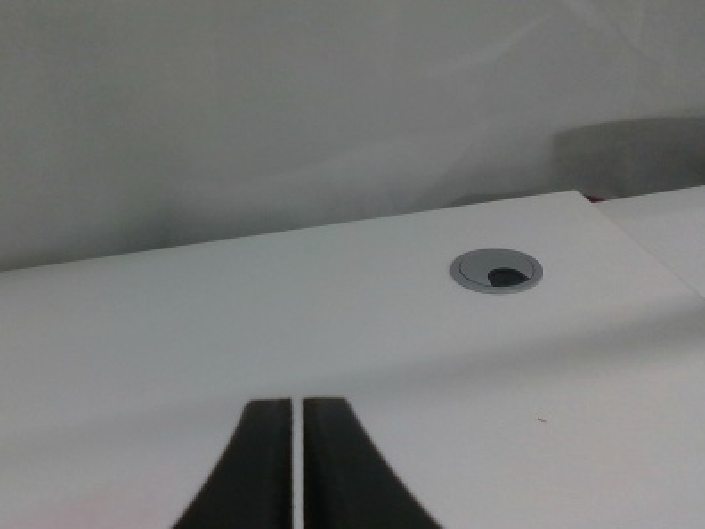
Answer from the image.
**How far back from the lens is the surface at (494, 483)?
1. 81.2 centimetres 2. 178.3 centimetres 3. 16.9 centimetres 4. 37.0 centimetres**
4. 37.0 centimetres

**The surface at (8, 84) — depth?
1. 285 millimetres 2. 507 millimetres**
2. 507 millimetres

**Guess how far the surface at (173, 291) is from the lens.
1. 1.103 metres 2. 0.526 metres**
2. 0.526 metres

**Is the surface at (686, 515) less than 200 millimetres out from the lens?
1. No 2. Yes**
1. No

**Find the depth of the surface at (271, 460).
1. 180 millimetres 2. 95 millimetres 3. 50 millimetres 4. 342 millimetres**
2. 95 millimetres

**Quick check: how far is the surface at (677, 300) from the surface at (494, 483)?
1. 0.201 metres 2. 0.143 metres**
1. 0.201 metres

